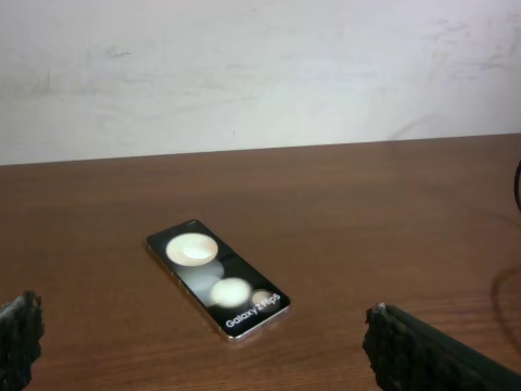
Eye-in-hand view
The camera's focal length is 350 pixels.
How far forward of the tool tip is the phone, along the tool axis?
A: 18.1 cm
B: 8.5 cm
A

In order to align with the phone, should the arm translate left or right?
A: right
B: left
A

